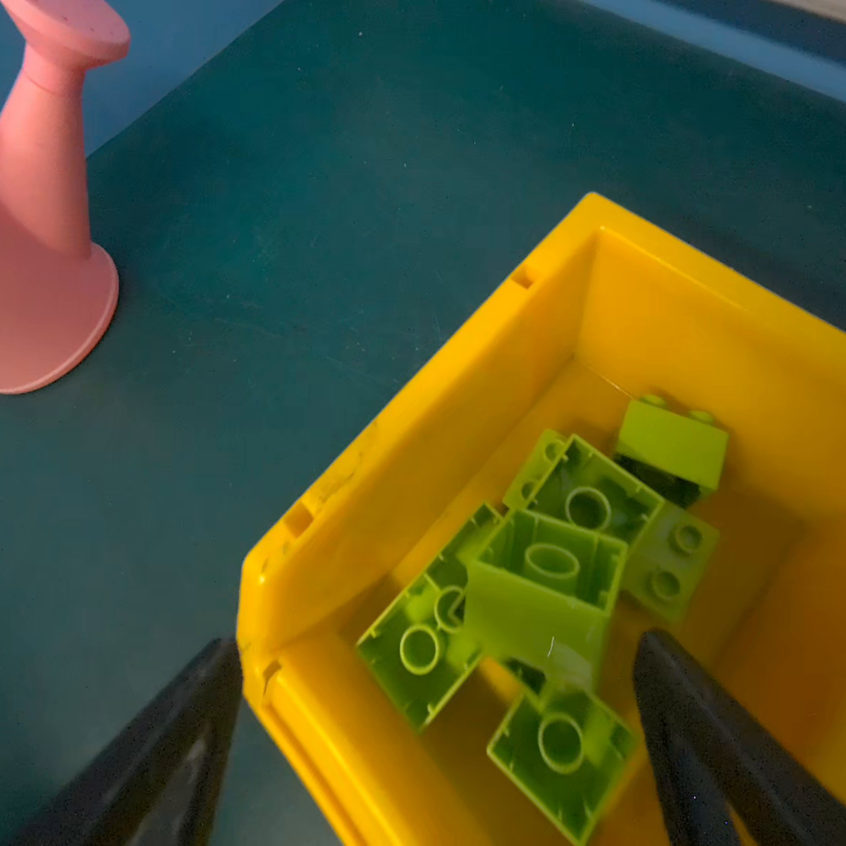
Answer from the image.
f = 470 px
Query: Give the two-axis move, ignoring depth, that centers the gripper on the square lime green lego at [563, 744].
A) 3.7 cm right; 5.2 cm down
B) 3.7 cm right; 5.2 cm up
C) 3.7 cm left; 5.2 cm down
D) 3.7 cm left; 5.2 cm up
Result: A
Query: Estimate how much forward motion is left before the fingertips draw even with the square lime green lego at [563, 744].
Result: 1.9 cm
